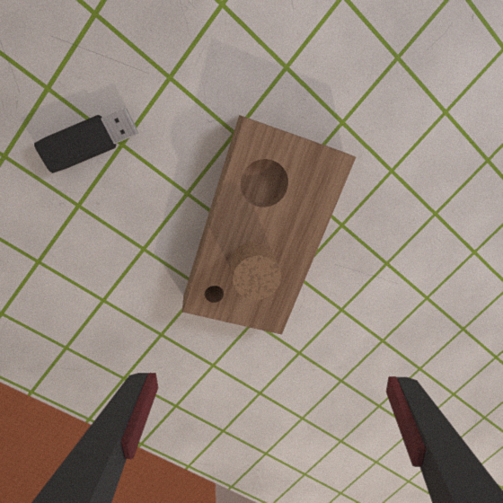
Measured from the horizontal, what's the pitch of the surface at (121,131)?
approximately 0 deg
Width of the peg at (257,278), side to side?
approximately 1 in
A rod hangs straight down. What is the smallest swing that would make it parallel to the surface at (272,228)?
approximately 90 deg
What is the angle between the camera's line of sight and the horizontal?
approximately 67 deg
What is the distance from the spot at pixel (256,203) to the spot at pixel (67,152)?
approximately 3 in
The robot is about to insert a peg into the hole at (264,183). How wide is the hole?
approximately 1 in
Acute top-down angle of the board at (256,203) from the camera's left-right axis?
approximately 71 deg
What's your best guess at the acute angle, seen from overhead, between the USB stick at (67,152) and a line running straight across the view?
approximately 21 deg
